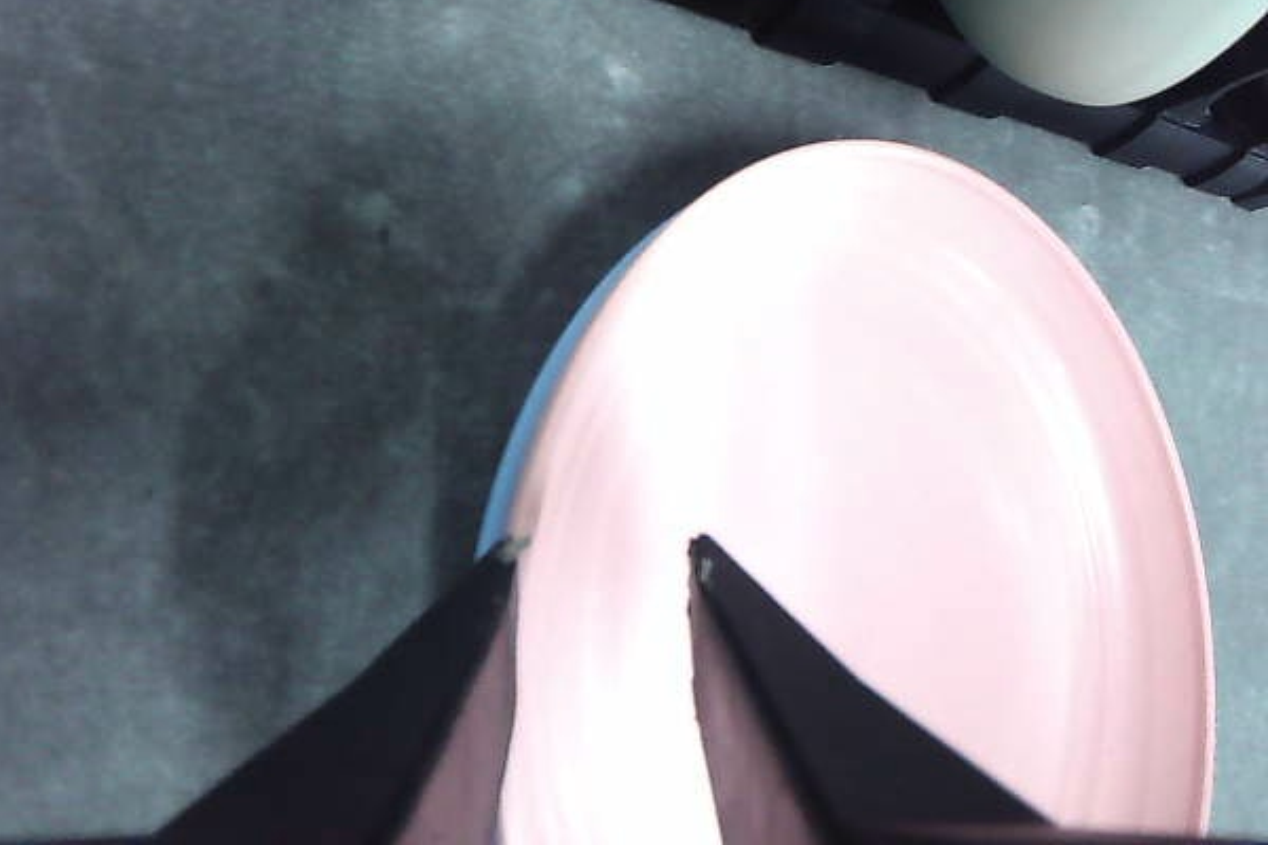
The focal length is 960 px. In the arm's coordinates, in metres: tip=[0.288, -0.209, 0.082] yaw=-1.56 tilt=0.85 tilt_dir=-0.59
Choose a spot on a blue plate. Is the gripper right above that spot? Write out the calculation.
Blue plate: pixel (520, 444)
Going straight down, the gripper lands at: (435, 591)
Offset right in the picture: about -0.005 m, ignoring height (the point only appears right of the landing spot because of the viewpoint)
Offset up in the picture: about 0.019 m
Picture right, in the arm's axes = (cos(yaw), sin(yaw)) = (cos(-1.56), sin(-1.56)) = (0.011, -1.000)
Picture up, in the arm's axes = (-sin(yaw), cos(yaw)) = (1.000, 0.011)
Move = offset right * picture right + offset up * picture up = -0.005 * (0.011, -1.000) + 0.019 * (1.000, 0.011) = (0.019, 0.005) m
Goal = tip + move = (0.288, -0.209) + (0.019, 0.005) = (0.307, -0.204) m
Length of the move = sqrt(0.019^2 + 0.005^2) = 0.01965 m
Lined up (within 0.02 m)? 0.01965 < 0.02, so yes
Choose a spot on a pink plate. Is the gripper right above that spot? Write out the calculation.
Pink plate: pixel (867, 465)
Going straight down, the gripper lands at: (435, 591)
Offset right in the picture: about 0.098 m
Offset up in the picture: about 0.030 m
Picture right, in the arm's axes = (cos(yaw), sin(yaw)) = (cos(-1.56), sin(-1.56)) = (0.011, -1.000)
Picture up, in the arm's axes = (-sin(yaw), cos(yaw)) = (1.000, 0.011)
Move = offset right * picture right + offset up * picture up = 0.098 * (0.011, -1.000) + 0.030 * (1.000, 0.011) = (0.031, -0.098) m
Goal = tip + move = (0.288, -0.209) + (0.031, -0.098) = (0.319, -0.307) m
Length of the move = sqrt(0.031^2 + (-0.098)^2) = 0.103 m
Lined up (within 0.02 m)? 0.103 >= 0.02, so no
